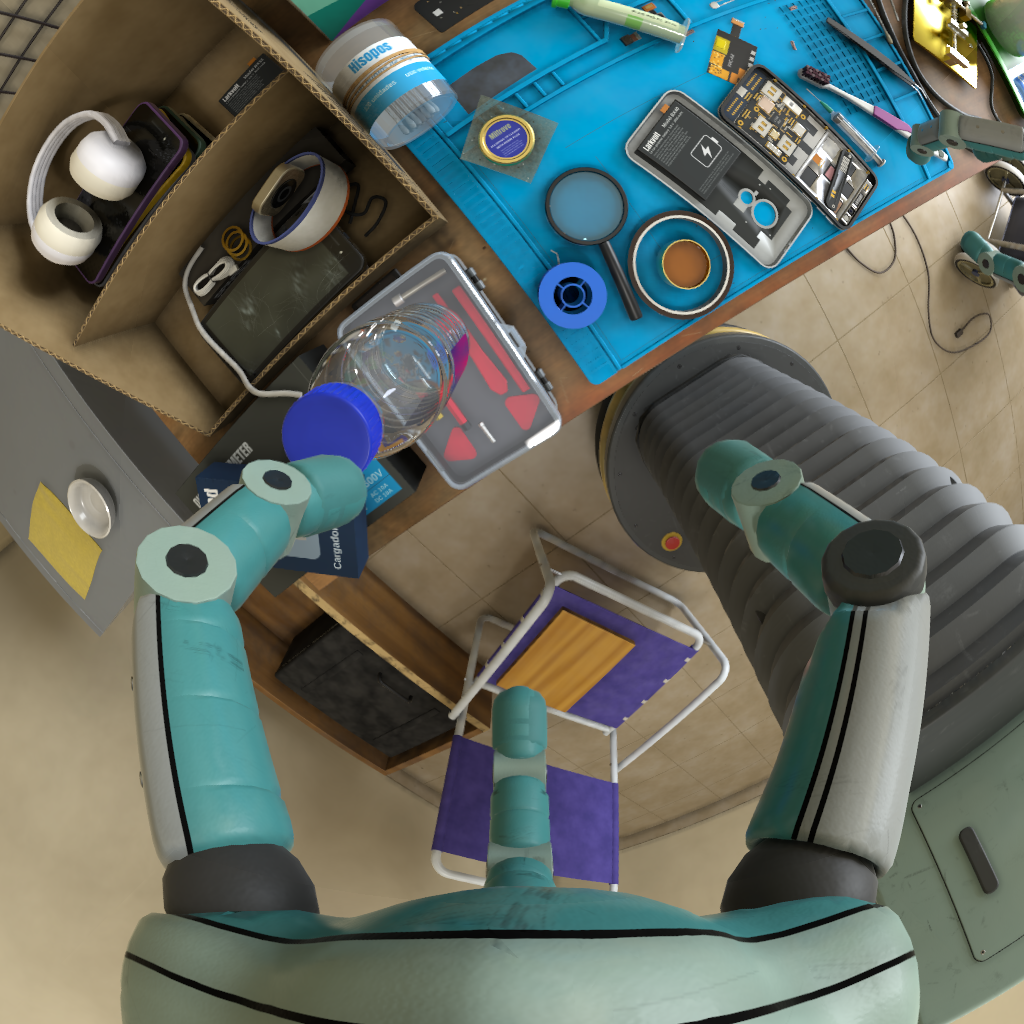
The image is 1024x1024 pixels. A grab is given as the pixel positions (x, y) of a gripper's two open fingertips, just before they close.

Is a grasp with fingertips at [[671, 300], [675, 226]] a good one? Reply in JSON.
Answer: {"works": true}

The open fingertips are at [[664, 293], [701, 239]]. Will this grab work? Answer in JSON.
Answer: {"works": true}

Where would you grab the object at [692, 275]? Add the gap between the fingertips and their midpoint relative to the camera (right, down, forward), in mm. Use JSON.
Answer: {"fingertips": [[679, 227], [681, 301]], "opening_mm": 60, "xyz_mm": [130, -191, 338]}

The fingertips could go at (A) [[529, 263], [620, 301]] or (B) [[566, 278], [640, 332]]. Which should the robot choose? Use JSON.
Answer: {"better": "A", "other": "finger_hits_object"}

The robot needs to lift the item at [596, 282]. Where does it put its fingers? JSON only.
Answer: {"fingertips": [[548, 334], [591, 253]]}

